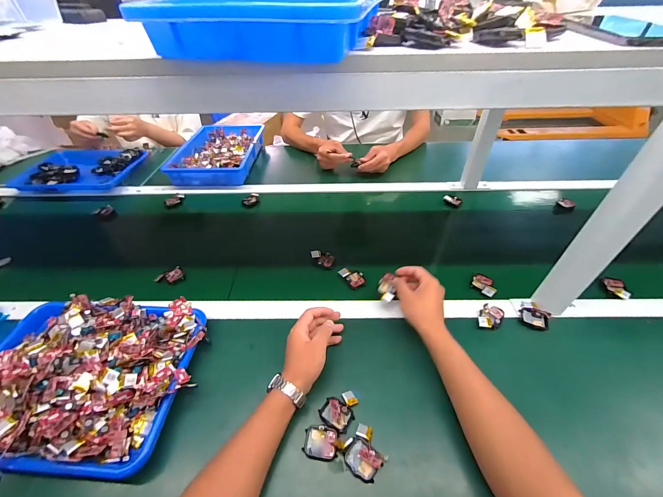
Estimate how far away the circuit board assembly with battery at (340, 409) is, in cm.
43.9
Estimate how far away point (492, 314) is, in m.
0.538
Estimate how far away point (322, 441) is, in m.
0.406
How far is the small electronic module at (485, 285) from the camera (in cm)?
60.4
